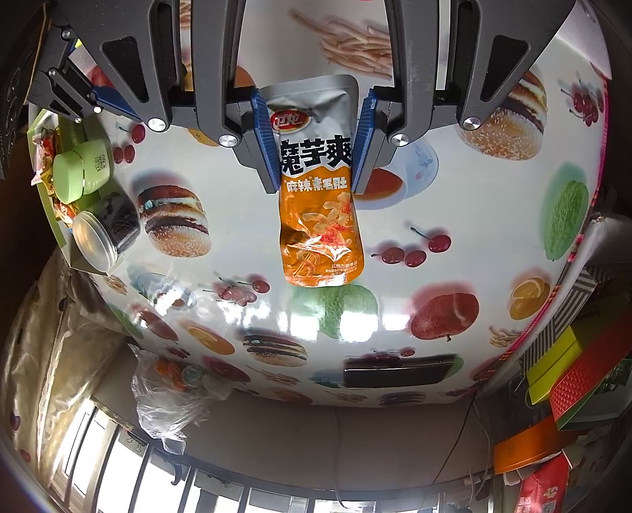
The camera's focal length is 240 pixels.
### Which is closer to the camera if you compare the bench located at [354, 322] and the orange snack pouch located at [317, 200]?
the orange snack pouch

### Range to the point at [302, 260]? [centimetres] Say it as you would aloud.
fifteen centimetres

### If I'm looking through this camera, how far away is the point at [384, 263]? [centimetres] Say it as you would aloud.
twenty-one centimetres

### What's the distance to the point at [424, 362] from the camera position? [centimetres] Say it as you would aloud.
twenty-nine centimetres

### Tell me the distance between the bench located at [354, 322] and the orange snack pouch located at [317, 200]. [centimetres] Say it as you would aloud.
eighteen centimetres

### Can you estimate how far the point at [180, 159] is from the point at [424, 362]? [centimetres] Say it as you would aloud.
thirty-seven centimetres

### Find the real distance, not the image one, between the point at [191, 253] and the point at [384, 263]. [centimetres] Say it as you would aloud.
nineteen centimetres

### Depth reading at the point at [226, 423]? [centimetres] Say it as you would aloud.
forty-three centimetres

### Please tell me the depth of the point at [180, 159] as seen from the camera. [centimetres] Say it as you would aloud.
seventeen centimetres

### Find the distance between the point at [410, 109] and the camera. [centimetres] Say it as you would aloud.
six centimetres

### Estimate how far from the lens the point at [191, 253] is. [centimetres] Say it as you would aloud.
twenty-three centimetres

